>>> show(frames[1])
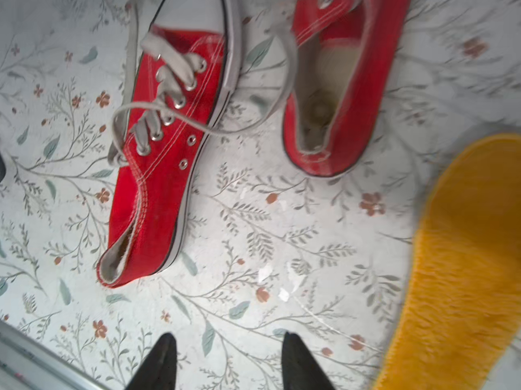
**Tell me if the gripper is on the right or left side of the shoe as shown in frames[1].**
left

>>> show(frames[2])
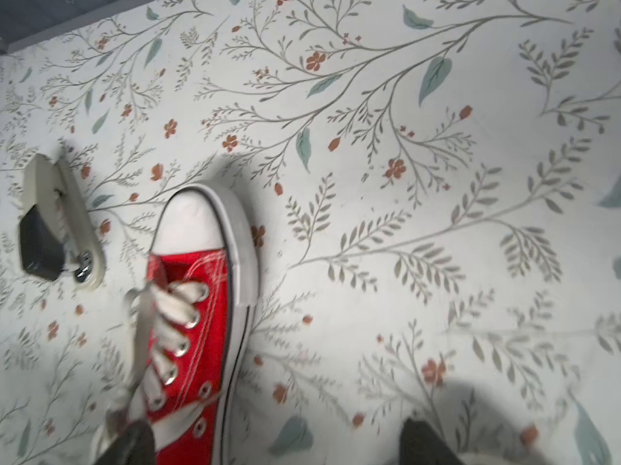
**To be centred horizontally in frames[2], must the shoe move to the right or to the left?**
right

